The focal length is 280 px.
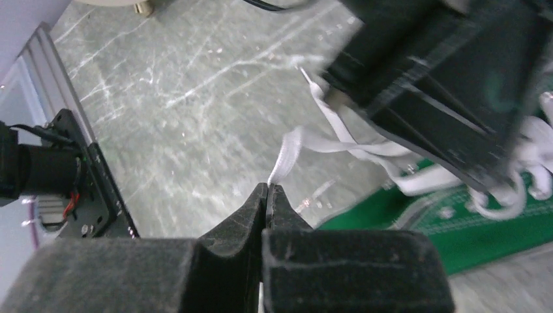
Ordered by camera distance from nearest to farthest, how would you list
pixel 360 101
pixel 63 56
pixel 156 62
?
pixel 360 101 → pixel 156 62 → pixel 63 56

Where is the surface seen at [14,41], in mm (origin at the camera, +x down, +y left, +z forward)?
(-194, 455, 478)

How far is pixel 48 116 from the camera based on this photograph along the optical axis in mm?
432

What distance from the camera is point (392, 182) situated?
0.186 metres

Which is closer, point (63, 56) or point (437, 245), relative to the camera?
point (437, 245)

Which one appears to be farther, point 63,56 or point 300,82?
point 63,56

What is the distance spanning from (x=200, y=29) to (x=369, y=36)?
0.963ft

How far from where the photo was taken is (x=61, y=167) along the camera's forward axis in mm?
346

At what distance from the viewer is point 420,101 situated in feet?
0.366

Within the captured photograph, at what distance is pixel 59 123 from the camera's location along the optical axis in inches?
15.93

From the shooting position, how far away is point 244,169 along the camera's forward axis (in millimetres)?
279

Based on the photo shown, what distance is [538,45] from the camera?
3.47 inches

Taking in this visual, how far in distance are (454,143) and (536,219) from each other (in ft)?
0.283

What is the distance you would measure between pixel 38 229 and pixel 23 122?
18.6 cm

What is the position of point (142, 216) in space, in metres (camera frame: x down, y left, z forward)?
(0.072, 0.162, 0.327)

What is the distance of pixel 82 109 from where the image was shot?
0.405 metres

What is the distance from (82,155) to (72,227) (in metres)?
0.093
